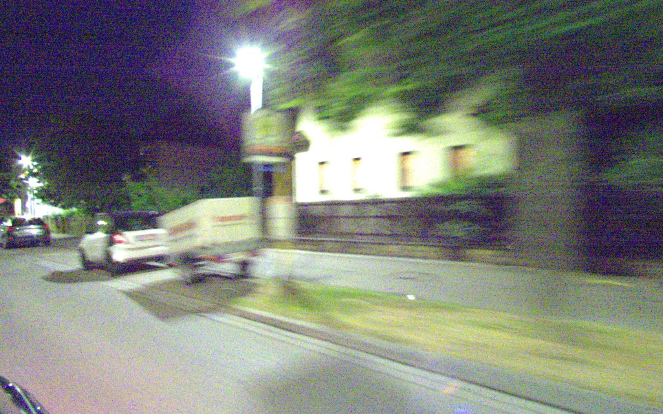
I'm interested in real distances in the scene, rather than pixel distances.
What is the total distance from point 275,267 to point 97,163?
21.5 m

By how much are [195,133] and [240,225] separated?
2786cm

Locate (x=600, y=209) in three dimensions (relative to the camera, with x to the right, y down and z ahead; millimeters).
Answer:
(4963, 44, 7099)

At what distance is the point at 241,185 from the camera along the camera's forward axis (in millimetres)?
21432

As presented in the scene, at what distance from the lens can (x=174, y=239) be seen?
8.51m

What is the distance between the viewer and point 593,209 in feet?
23.4

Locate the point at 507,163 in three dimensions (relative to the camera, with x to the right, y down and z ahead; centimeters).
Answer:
(506, -121, 1114)

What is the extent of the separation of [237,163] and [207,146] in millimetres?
11759

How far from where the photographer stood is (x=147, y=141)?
3014cm

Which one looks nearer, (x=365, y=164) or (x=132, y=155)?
(x=365, y=164)

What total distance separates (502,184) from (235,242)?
569 centimetres

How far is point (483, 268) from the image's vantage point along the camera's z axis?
788 centimetres

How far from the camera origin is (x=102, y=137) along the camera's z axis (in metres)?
26.0

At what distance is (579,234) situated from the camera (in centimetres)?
728

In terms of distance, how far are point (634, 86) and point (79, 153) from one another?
28.5 meters

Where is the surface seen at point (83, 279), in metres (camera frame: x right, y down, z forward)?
(-5.85, 1.66, 9.38)

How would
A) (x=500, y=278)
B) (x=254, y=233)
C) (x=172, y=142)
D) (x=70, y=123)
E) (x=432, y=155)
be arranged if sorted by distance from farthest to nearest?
(x=172, y=142), (x=70, y=123), (x=432, y=155), (x=254, y=233), (x=500, y=278)

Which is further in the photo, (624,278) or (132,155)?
(132,155)

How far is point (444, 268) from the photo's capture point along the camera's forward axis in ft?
26.9

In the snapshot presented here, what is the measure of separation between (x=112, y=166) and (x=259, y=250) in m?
25.7

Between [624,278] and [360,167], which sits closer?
[624,278]

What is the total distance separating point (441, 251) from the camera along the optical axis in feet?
29.8

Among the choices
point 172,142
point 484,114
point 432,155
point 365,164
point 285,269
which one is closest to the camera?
point 484,114
